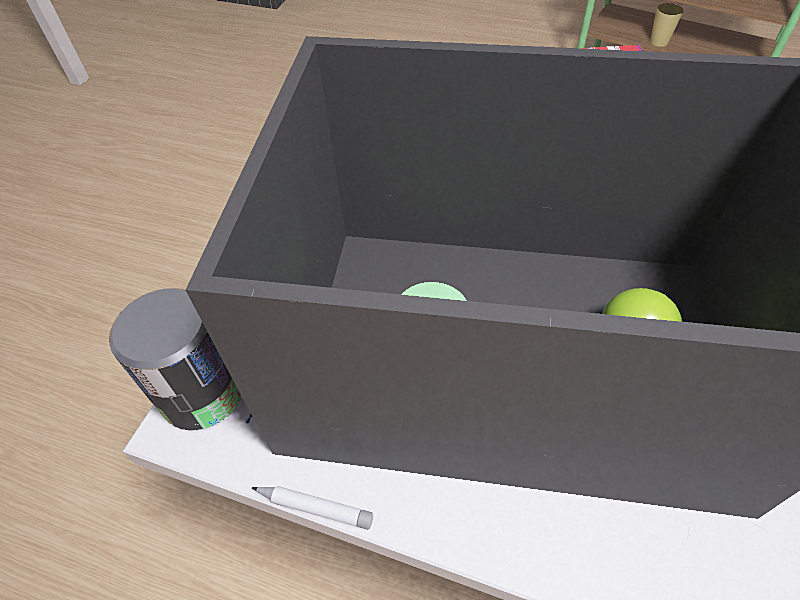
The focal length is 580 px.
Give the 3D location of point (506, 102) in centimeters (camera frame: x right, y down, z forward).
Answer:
(8.6, -16.0, 46.9)

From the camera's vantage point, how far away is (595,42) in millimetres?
2056

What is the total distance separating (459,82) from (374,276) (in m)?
0.21

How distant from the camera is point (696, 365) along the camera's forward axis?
291mm

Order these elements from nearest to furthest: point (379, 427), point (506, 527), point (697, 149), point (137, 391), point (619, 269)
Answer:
point (379, 427), point (506, 527), point (697, 149), point (619, 269), point (137, 391)

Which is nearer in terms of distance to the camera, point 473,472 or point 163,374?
point 163,374

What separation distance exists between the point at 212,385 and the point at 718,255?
45.6 centimetres

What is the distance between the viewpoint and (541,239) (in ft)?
1.92

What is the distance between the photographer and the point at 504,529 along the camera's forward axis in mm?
438

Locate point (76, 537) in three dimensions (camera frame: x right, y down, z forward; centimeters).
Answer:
(-61.6, 45.2, 110.1)

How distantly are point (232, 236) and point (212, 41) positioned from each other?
86.19 inches

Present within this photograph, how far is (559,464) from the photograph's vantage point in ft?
1.35

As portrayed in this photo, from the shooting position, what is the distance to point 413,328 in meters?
0.30

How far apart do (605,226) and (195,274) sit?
0.40m

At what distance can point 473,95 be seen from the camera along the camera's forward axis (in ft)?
1.54

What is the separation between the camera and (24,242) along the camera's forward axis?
1586 mm

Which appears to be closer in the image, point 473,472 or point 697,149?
point 473,472
